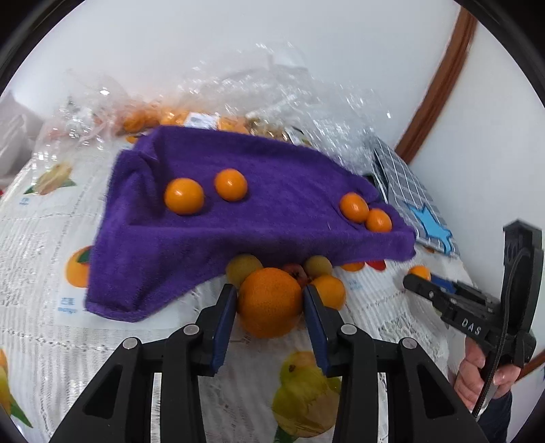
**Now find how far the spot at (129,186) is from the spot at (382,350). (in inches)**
About 7.5 inches

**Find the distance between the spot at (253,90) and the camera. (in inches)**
About 13.7 inches

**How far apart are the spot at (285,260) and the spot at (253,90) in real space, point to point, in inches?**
About 14.3 inches

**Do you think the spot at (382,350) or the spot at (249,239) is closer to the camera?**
The spot at (382,350)

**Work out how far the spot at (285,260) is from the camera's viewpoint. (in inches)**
About 6.5 inches

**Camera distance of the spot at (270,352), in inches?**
About 4.9 inches

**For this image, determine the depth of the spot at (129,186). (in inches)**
About 5.4 inches

